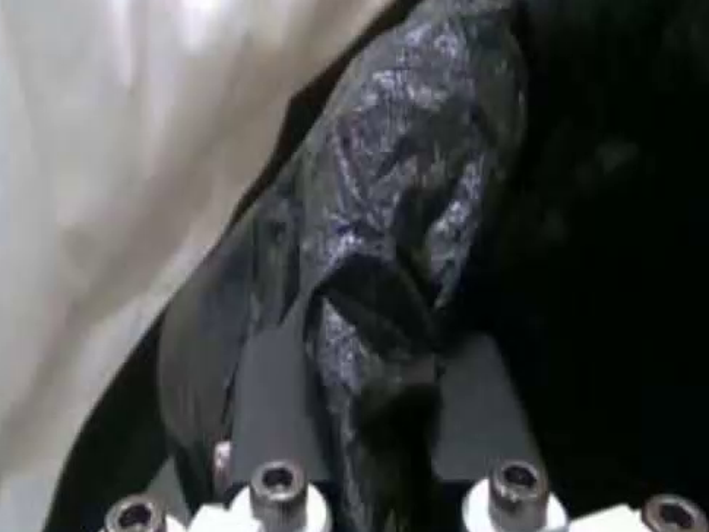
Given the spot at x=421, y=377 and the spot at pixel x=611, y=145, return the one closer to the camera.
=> The spot at x=421, y=377.
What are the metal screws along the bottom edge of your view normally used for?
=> Fastening parts together
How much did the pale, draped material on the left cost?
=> I can't tell its price from the photo.
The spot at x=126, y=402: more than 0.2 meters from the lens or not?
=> Yes.
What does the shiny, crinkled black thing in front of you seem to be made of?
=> It seems to be made of thin plastic, like a bag.
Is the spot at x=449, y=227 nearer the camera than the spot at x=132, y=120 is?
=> Yes.
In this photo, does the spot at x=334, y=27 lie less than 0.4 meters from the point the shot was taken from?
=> No.
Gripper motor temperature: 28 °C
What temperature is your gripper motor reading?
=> My gripper motor is reading 28 °C.
